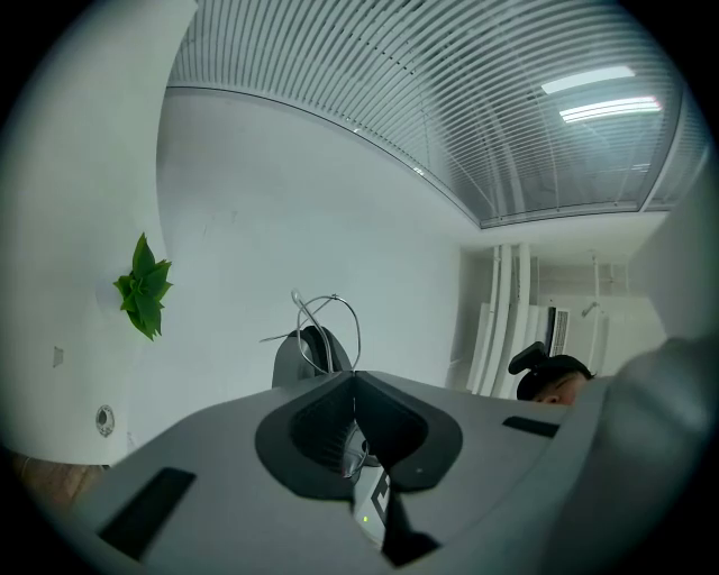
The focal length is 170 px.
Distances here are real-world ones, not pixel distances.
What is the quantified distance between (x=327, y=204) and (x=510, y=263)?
4.583 feet

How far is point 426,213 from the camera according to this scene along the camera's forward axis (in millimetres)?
880

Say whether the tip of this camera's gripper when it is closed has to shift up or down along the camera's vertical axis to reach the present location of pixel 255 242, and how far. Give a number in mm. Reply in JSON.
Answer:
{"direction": "up", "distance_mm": 221}

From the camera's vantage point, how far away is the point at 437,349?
1.205 m

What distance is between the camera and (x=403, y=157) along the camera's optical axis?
0.543m

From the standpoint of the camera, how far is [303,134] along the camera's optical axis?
420mm

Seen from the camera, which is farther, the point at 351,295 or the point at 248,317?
the point at 351,295

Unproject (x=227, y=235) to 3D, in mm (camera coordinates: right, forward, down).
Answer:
(-475, 503, -187)

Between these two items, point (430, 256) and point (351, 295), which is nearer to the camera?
point (351, 295)

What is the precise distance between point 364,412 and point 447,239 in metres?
1.386

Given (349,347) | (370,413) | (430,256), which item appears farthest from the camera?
(430,256)

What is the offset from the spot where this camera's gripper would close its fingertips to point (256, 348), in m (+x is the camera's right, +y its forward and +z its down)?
(-0.404, 0.460, 0.182)

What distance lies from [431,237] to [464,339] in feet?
3.538

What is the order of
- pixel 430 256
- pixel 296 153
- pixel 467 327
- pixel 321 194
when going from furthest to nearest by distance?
pixel 467 327, pixel 430 256, pixel 321 194, pixel 296 153

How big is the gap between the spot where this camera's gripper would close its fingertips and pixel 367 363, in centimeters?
82.1

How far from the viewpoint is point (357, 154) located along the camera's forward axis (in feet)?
1.687

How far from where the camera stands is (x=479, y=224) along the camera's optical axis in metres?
0.956

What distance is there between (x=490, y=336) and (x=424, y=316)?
2.150 ft

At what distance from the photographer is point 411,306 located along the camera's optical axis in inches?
39.71

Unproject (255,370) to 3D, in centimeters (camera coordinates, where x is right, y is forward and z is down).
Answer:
(-41.0, 56.5, 32.6)

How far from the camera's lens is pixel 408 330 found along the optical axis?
1.005 m

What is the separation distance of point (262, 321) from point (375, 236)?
650mm

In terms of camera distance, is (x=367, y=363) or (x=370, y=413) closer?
(x=370, y=413)

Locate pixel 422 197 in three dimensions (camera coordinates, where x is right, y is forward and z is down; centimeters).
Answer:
(30.3, 73.6, -43.7)

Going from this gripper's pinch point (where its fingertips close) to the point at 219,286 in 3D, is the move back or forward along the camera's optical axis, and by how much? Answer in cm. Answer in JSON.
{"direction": "forward", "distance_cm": 38.8}

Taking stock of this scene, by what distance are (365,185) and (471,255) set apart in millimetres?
1317

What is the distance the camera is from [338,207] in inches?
28.55
